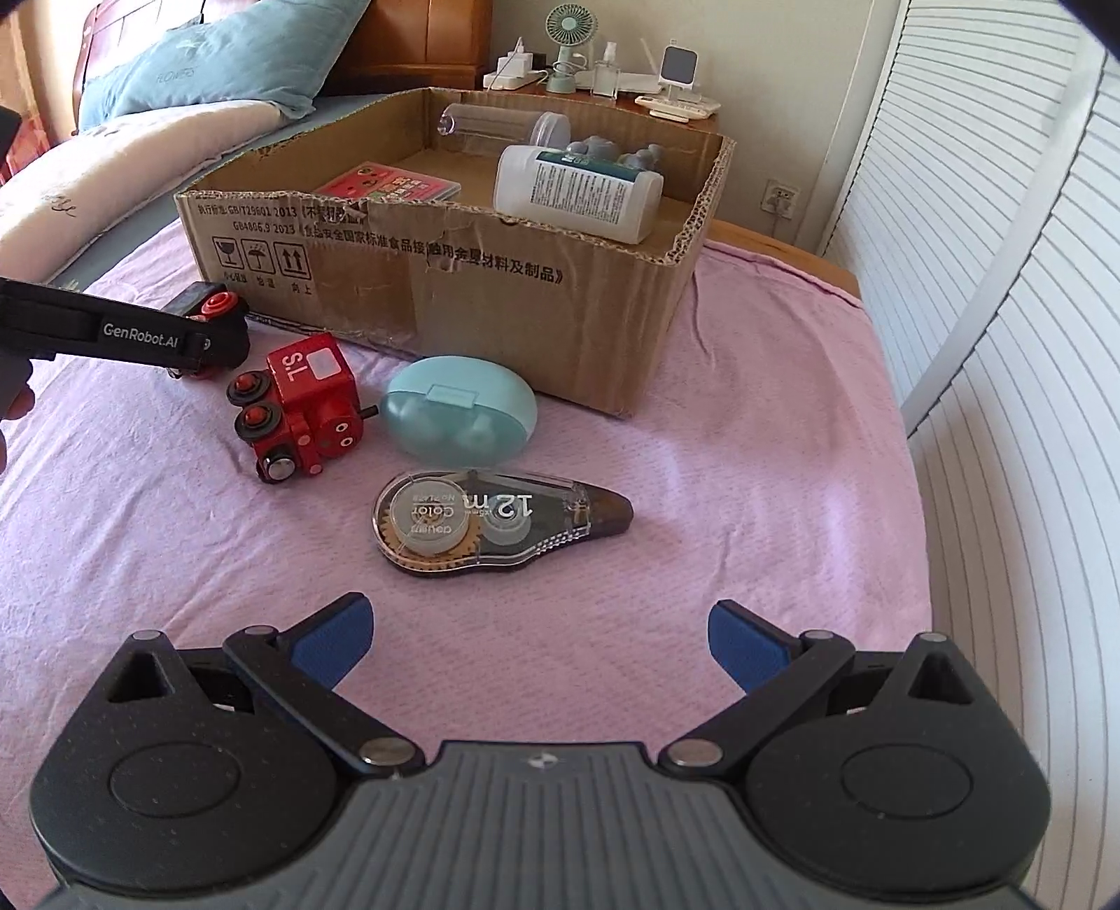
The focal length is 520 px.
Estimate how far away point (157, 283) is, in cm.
27.1
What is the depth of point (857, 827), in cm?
3.9
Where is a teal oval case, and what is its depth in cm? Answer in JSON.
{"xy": [453, 412], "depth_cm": 18.1}
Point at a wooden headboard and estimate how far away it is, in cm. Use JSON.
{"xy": [406, 42], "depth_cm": 79.4}
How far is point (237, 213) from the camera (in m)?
0.187
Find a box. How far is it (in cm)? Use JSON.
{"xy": [573, 311], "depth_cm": 17.7}
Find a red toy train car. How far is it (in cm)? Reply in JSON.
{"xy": [301, 415], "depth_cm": 17.3}
